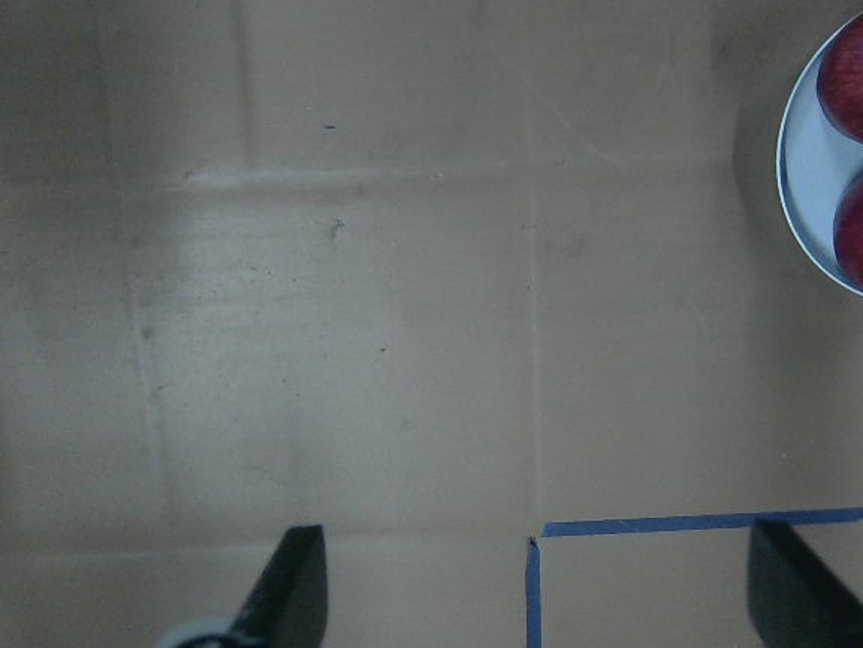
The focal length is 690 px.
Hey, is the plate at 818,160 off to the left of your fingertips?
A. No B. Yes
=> A
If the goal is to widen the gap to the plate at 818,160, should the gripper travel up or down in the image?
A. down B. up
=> A
